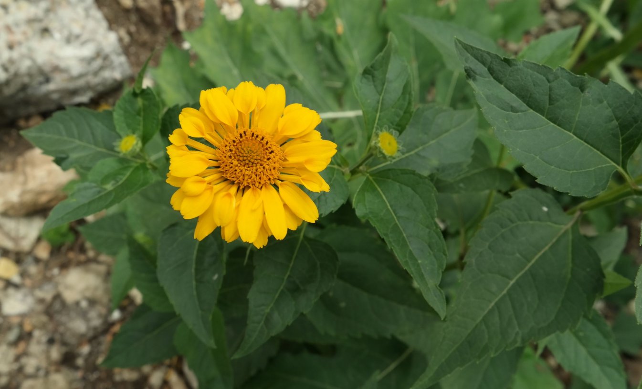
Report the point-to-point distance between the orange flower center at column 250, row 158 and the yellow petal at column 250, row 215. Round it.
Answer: 0.02 m
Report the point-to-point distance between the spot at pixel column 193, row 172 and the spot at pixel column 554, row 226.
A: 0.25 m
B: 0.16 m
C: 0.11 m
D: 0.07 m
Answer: B
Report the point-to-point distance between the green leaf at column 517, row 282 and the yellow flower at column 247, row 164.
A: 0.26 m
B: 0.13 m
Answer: B
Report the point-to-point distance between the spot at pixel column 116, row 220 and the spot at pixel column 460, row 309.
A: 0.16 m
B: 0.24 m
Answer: B
